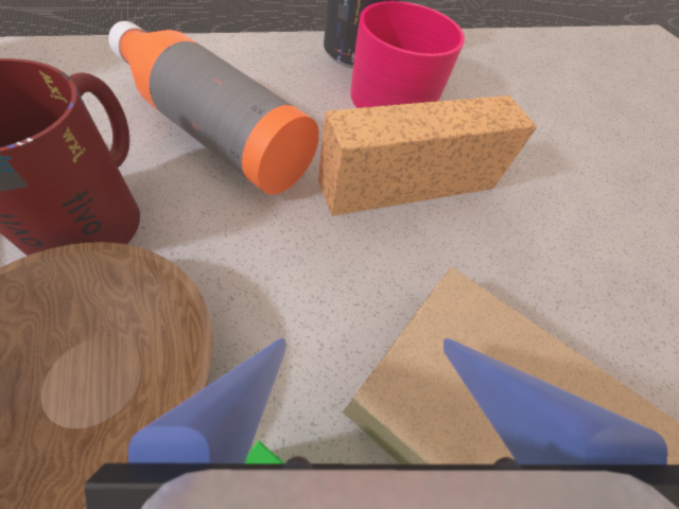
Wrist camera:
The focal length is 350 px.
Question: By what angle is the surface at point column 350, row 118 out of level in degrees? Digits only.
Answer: 0

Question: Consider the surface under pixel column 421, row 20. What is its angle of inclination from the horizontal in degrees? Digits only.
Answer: 89

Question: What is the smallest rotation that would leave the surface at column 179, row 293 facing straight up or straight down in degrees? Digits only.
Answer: 50

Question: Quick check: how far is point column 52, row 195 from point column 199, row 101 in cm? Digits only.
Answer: 11

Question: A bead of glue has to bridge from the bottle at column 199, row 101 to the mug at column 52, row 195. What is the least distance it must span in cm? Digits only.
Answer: 3

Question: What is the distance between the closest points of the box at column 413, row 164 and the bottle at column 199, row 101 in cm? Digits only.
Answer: 1

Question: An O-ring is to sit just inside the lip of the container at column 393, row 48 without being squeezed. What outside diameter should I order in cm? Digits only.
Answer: 8

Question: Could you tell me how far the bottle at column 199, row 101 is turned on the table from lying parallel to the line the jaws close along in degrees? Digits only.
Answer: 40

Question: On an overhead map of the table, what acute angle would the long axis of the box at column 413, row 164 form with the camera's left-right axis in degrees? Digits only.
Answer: 18

